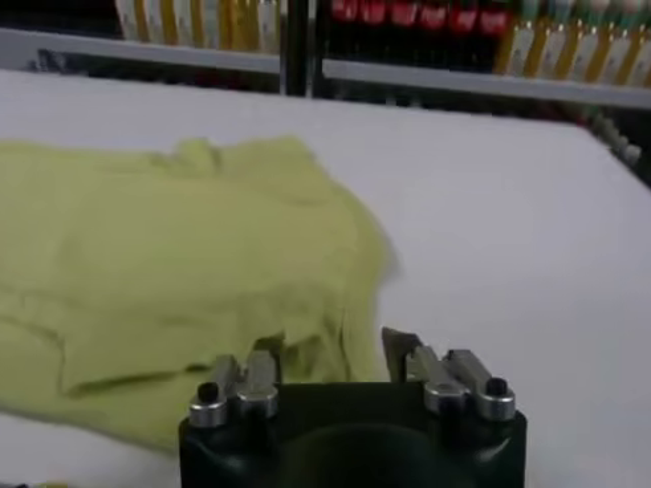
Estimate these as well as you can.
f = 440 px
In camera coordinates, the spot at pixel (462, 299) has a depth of 34.8 cm.
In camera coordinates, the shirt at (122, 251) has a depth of 36.2 cm.
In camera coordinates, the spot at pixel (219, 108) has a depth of 62.5 cm.
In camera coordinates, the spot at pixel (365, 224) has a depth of 40.9 cm.
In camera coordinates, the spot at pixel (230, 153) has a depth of 51.3 cm.
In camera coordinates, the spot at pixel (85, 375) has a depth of 26.5 cm.
